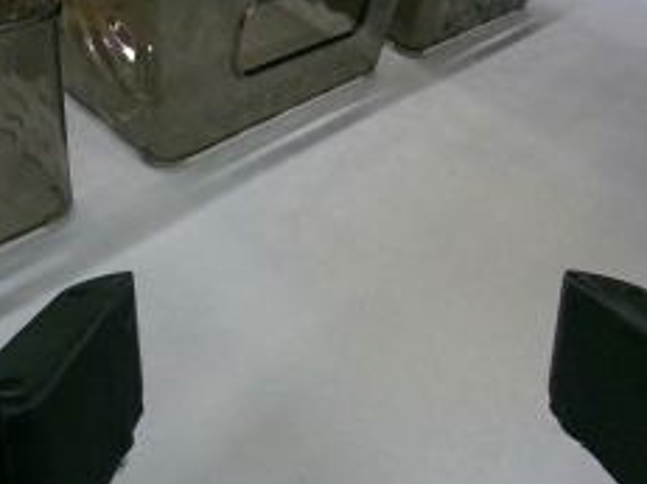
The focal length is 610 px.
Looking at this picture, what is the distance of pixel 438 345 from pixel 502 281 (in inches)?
1.87

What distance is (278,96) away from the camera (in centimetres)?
27.0

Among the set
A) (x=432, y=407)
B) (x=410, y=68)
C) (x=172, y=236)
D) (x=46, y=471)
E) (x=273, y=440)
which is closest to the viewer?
(x=46, y=471)

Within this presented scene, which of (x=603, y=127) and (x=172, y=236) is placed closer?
(x=172, y=236)

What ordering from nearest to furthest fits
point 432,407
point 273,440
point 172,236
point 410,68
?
point 273,440, point 432,407, point 172,236, point 410,68

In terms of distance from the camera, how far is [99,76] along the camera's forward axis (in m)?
0.235

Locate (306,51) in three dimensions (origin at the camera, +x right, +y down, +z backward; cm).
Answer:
(-0.8, -8.3, -26.8)

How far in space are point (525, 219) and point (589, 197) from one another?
46mm

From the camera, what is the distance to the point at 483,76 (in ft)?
1.170

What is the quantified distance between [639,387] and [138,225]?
177 mm

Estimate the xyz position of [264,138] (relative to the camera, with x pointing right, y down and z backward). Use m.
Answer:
(-0.026, -0.045, -0.270)

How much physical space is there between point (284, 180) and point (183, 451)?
4.89 inches

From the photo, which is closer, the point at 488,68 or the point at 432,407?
the point at 432,407

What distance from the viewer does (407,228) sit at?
0.250m

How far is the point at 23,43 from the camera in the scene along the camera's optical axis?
158 millimetres

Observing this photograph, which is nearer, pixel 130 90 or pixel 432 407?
pixel 432 407

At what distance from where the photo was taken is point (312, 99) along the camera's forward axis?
0.298 m

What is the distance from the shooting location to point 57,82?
0.176 metres

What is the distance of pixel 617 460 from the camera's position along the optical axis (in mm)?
86

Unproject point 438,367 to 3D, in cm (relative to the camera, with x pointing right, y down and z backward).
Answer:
(3.8, 4.2, -20.4)

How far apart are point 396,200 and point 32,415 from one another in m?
0.211

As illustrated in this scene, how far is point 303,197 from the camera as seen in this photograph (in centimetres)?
24.9

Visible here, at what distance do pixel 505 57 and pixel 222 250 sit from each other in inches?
9.73
